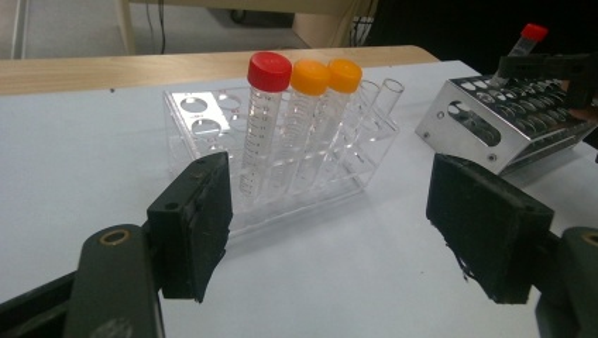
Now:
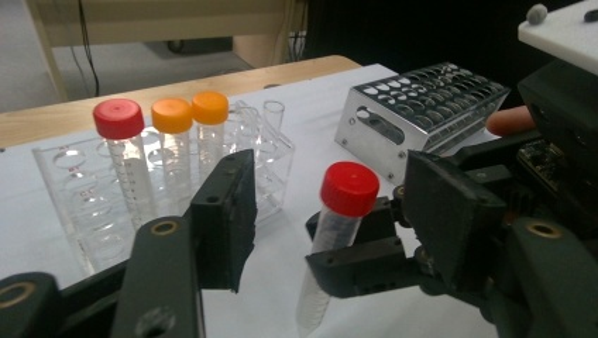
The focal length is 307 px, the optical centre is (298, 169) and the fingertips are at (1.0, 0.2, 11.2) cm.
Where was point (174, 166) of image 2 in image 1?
[290, 130]
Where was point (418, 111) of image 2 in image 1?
[518, 115]
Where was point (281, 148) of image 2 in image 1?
[385, 129]
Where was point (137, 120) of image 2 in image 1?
[286, 75]
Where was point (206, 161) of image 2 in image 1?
[316, 129]
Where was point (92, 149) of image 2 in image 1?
[213, 100]
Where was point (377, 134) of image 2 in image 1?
[467, 132]
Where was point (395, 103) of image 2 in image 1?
[494, 103]
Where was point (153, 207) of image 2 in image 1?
[266, 165]
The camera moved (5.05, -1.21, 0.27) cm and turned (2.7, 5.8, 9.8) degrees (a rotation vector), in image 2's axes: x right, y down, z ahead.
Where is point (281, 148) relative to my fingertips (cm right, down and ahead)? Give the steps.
In image 1: (385, 129)
Lens distortion: small
With the camera's turn undone = (385, 129) rotated by (-2.7, -5.8, -9.8) degrees = (345, 133)
Shift in x = 345 - 281 = 64 px
Pixels from centre = 345 - 298 = 47 px
Depth = (focal length * move right - pixels from centre * move ahead) / shift = (307 * 5.05 - 47 * 0.27) / 64 = (1550.35 - 12.69) / 64 = 1537.66 / 64 = 24.0 cm
Right of the camera = (x - centre x) * depth / focal length = (281 - 298) * 24.0 / 307 = -1.3 cm
Down from the camera = (y - centre y) * depth / focal length = (148 - 169) * 24.0 / 307 = -1.6 cm
Offset = (right, down, depth) - fingertips = (-1.3, -1.6, 24.0) - (1.0, 0.2, 11.2) = (-2.3, -1.8, 12.8) cm
Between the fingers? no
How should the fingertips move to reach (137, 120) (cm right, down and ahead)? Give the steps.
In image 1: (286, 75)
Lens distortion: small
With the camera's turn undone = (286, 75) rotated by (-2.7, -5.8, -9.8) degrees = (240, 96)
Shift in x = 240 - 137 = 103 px
Pixels from centre = 240 - 298 = -58 px
Depth = (focal length * move right - pixels from centre * move ahead) / shift = (307 * 5.05 - (-58) * 0.27) / 103 = (1550.35 - (-15.66)) / 103 = 1566.01 / 103 = 15.2 cm
Right of the camera = (x - centre x) * depth / focal length = (137 - 298) * 15.2 / 307 = -8.0 cm
Down from the camera = (y - centre y) * depth / focal length = (120 - 169) * 15.2 / 307 = -2.4 cm
Offset = (right, down, depth) - fingertips = (-8.0, -2.4, 15.2) - (1.0, 0.2, 11.2) = (-9.0, -2.6, 4.0) cm
Between the fingers? no
